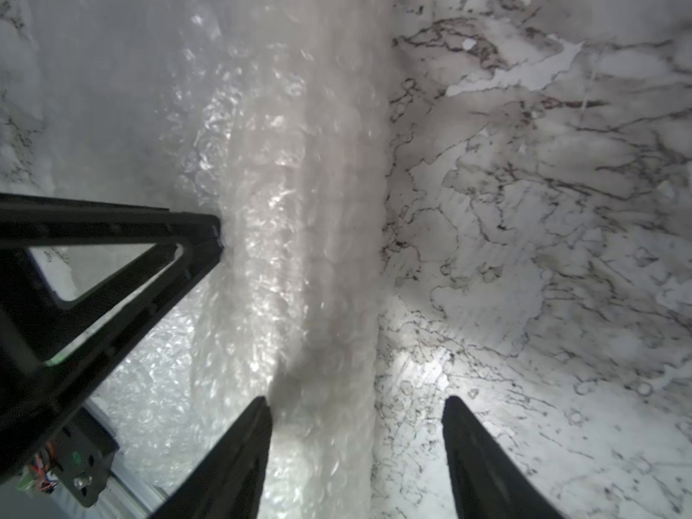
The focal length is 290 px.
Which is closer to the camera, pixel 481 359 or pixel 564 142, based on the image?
pixel 564 142

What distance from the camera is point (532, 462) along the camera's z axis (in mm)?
130

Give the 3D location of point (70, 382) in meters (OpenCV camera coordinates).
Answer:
(-0.082, 0.034, 0.092)

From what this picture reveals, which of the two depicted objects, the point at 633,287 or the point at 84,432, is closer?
the point at 633,287

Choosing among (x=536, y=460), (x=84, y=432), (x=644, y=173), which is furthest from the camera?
(x=84, y=432)

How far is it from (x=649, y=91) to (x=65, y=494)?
48.7 centimetres

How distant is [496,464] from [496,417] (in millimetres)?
80

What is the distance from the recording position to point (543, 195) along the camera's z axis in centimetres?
11.5

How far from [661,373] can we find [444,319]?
0.271ft

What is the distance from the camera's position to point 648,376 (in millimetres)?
110

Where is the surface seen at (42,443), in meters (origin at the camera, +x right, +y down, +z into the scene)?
(-0.083, 0.047, 0.084)

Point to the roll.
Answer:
(304, 225)

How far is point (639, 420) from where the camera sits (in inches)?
4.45

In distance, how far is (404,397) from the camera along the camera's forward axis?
0.486 feet

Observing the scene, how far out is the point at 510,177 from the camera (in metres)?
0.118

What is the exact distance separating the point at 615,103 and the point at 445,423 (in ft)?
0.408

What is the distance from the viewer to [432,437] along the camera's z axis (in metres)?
0.145

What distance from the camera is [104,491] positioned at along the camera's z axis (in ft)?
0.862
